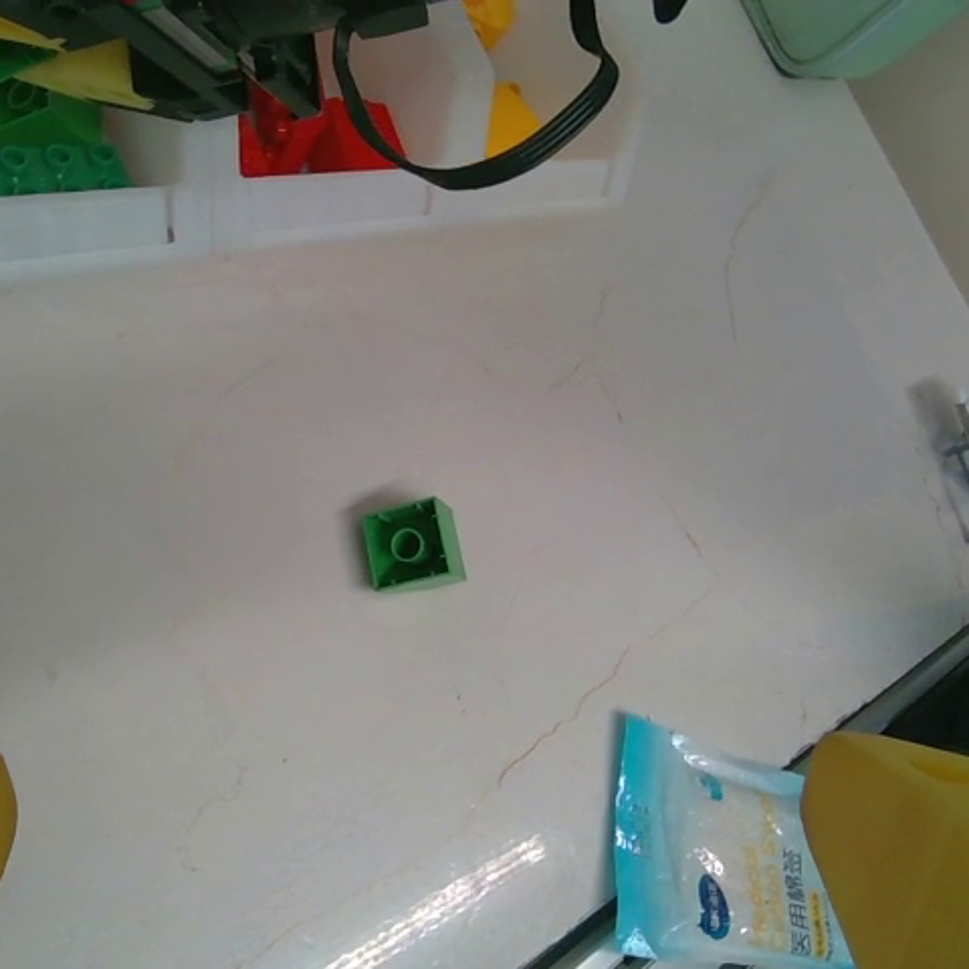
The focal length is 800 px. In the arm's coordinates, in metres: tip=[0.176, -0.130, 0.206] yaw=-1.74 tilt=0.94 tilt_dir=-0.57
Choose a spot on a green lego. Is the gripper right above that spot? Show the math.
Green lego: at (412, 540)
Where the gripper would land: (128, 799)
Gap right in the image ≈ 0.097 m
Gap up in the image ≈ 0.097 m
Image right, in the arm's axes = (cos(yaw), sin(yaw)) = (cos(-1.74), sin(-1.74)) = (-0.168, -0.986)
Image up, in the arm's axes = (-sin(yaw), cos(yaw)) = (0.986, -0.168)
Move = gap right × image right + gap up × image up = 0.097 × (-0.168, -0.986) + 0.097 × (0.986, -0.168) = (0.079, -0.112) m
Target = tip + move = (0.176, -0.130) + (0.079, -0.112) = (0.255, -0.242) m
Distance to move = √(0.079² + (-0.112)²) = 0.137 m
Lined up (within 0.02 m)? 0.137 ≥ 0.02, so no
